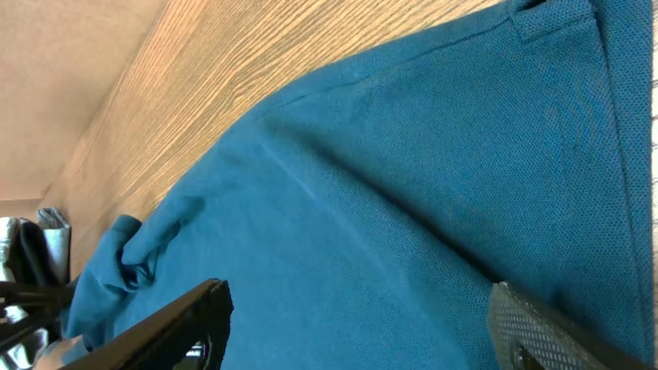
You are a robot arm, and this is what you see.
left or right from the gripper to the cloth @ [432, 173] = right
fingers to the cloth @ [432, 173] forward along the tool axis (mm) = 82
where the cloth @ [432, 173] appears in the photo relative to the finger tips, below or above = above
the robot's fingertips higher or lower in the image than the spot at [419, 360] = higher
